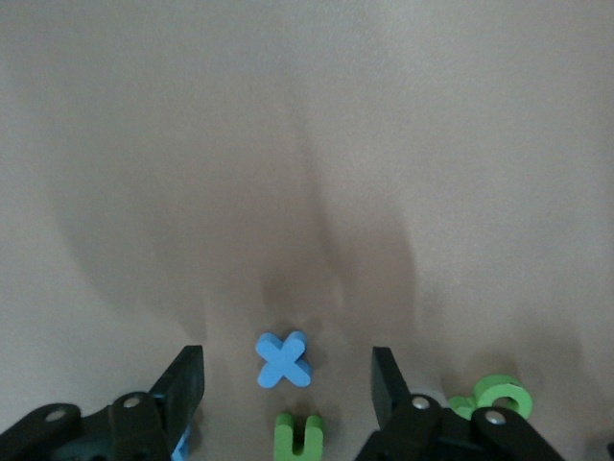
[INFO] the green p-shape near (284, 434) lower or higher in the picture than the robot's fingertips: lower
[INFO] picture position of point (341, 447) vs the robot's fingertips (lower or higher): lower
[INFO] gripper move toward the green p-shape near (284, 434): left 2 millimetres, down 33 millimetres, forward 7 millimetres
